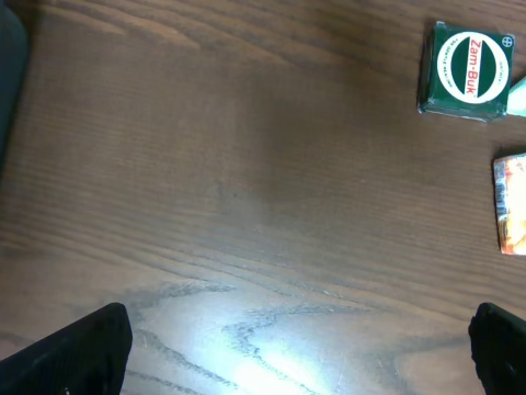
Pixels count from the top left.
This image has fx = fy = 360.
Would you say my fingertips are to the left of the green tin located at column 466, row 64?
yes
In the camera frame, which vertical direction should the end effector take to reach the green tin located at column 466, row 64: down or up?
up
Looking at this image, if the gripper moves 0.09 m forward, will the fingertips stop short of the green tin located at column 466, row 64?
yes
